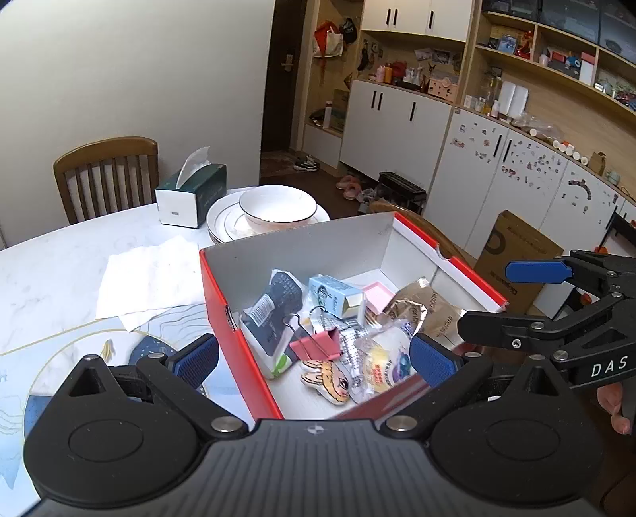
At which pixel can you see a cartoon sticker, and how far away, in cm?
[328, 382], 27.7 cm

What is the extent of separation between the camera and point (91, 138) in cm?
81.8

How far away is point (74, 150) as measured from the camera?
77.1cm

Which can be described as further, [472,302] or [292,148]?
[292,148]

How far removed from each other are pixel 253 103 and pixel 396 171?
1.323 meters

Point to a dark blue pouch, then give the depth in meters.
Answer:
(274, 306), 0.301 meters

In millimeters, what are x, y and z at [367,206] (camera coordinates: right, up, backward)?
(393, 439, -2199)

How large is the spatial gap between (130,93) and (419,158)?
181.6 cm

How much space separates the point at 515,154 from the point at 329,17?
226.4cm

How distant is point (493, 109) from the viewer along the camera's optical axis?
1523 millimetres

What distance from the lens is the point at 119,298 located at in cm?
35.1

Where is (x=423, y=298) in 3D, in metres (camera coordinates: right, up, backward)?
(0.129, -0.039, -0.338)

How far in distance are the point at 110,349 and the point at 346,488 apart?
361 mm

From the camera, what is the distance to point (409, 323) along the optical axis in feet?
0.985

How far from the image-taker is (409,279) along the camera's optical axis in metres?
0.424

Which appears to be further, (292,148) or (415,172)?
(292,148)

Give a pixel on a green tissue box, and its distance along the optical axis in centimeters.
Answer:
[191, 195], 46.4 centimeters

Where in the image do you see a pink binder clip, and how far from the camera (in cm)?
(318,344), 30.0 cm

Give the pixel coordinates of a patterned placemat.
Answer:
[58,372]

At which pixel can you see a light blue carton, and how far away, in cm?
(334, 296), 34.4 cm

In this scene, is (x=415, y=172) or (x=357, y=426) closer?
(x=357, y=426)

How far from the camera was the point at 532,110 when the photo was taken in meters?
1.338

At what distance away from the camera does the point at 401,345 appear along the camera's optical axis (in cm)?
27.4
